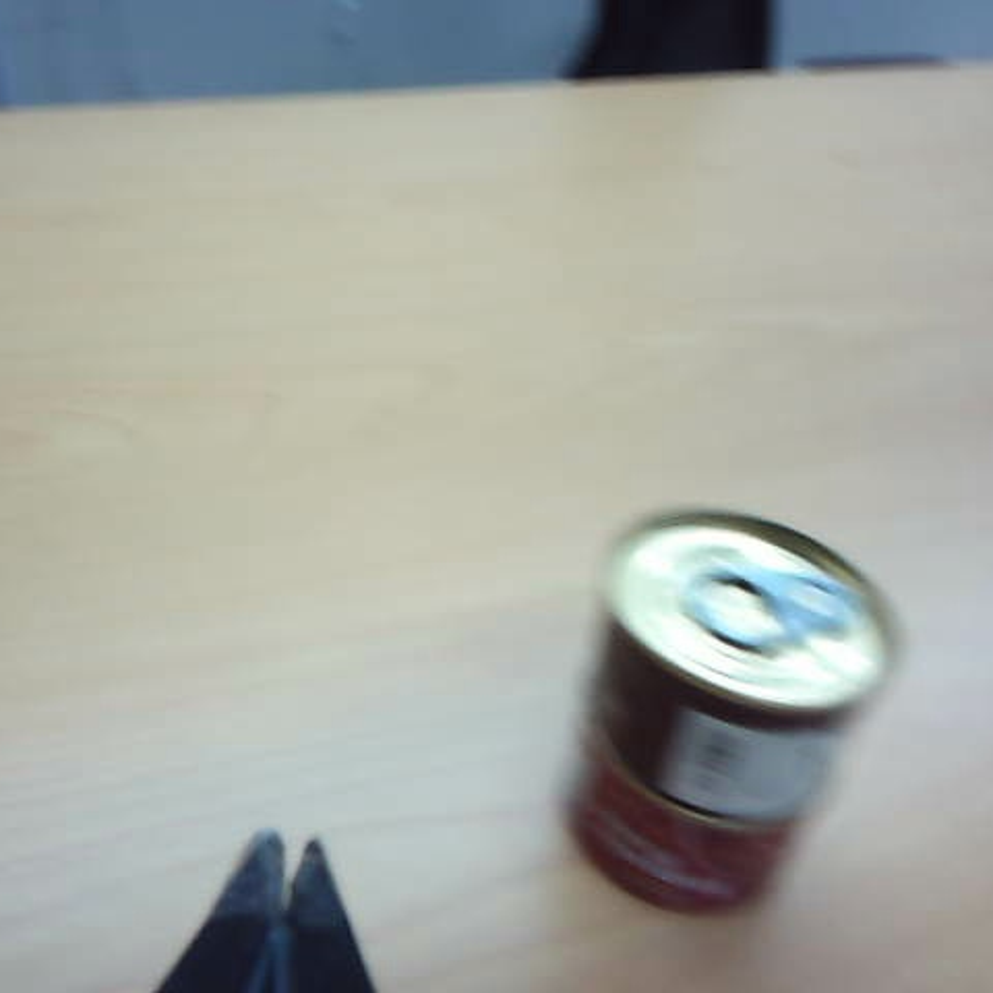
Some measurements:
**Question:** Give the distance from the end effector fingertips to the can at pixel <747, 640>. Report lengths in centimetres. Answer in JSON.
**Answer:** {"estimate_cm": 12.0}

